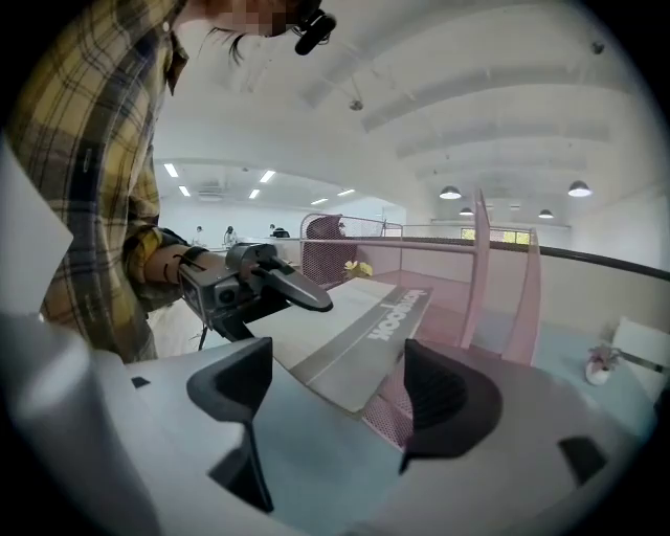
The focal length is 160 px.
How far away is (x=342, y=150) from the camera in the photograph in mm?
3013

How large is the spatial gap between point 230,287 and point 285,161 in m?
3.245

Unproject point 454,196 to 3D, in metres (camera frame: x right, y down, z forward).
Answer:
(2.904, -1.640, 3.147)

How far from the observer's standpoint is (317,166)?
297.3 centimetres

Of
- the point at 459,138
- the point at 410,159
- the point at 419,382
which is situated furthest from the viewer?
the point at 410,159

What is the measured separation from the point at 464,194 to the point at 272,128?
5.685 meters

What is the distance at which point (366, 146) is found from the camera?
10.445 feet

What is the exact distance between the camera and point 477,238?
0.075 m

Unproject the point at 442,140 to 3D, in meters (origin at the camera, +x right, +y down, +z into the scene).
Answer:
(2.515, -2.897, 2.740)

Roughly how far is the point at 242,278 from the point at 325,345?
4.57 inches

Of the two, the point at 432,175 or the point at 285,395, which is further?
the point at 432,175

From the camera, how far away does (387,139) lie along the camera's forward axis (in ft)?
10.496

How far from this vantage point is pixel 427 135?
2.751 m

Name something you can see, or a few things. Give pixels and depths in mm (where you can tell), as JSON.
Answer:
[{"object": "organizer", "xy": [483, 282]}, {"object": "notebook", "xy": [344, 335], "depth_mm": 122}]

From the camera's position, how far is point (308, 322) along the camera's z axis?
13.7cm

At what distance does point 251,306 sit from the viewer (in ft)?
0.554

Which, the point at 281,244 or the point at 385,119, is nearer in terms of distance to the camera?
the point at 281,244

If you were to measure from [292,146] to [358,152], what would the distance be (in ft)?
5.084
